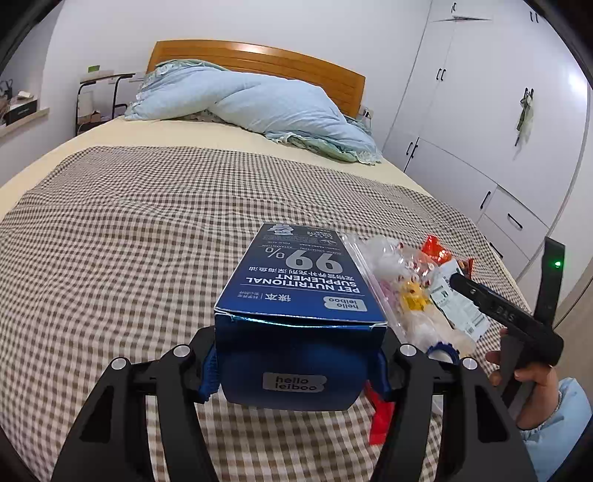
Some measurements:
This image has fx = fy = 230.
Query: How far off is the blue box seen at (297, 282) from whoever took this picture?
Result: Roughly 0.107 m.
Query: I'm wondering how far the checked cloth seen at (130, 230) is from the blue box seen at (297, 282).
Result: Roughly 0.308 m.
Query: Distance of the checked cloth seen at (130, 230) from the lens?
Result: Roughly 0.284 m.
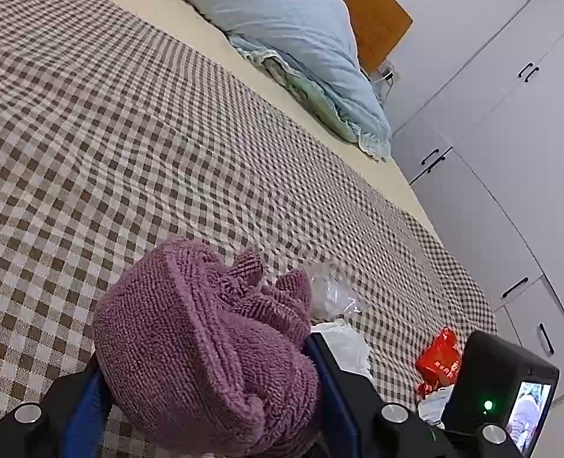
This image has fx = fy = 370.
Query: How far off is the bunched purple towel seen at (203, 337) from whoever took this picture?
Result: Roughly 0.085 m.
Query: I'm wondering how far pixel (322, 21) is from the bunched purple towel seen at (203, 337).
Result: Roughly 0.995 m.
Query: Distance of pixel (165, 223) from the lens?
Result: Roughly 0.239 m.
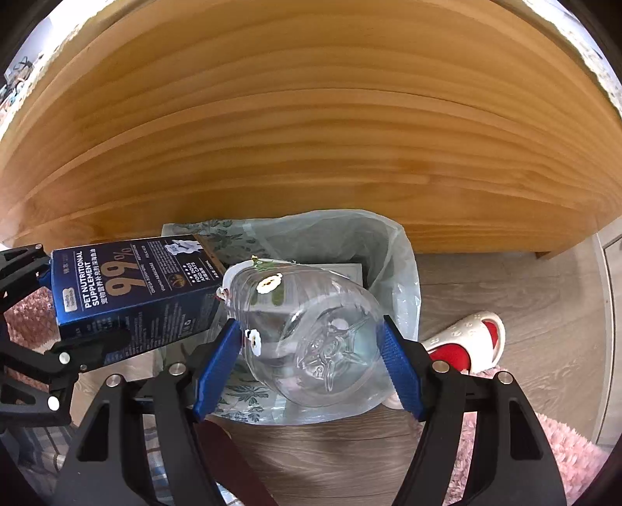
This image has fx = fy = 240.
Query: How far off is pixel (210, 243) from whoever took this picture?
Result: Roughly 0.292 m.
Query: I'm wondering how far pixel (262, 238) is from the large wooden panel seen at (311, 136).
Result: Roughly 0.159 m.
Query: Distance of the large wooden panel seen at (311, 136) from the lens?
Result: Roughly 0.163 m.
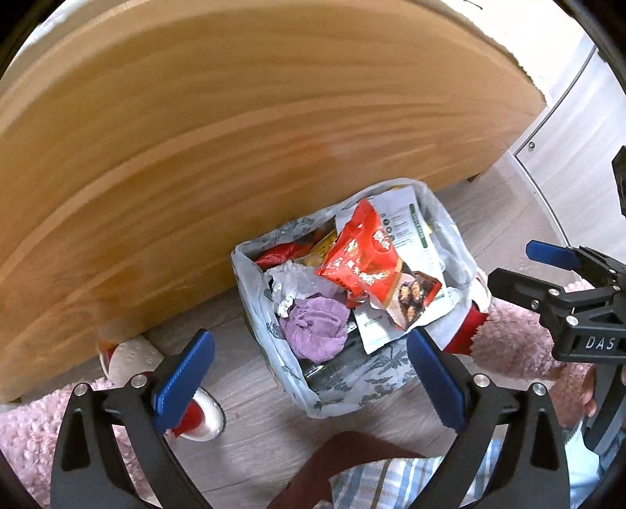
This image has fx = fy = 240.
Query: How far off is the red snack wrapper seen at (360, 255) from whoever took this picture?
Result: Roughly 0.203 m.
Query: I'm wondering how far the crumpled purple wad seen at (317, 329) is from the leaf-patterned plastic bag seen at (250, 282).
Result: Roughly 0.078 m.
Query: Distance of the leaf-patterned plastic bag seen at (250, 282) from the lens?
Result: Roughly 0.224 m.
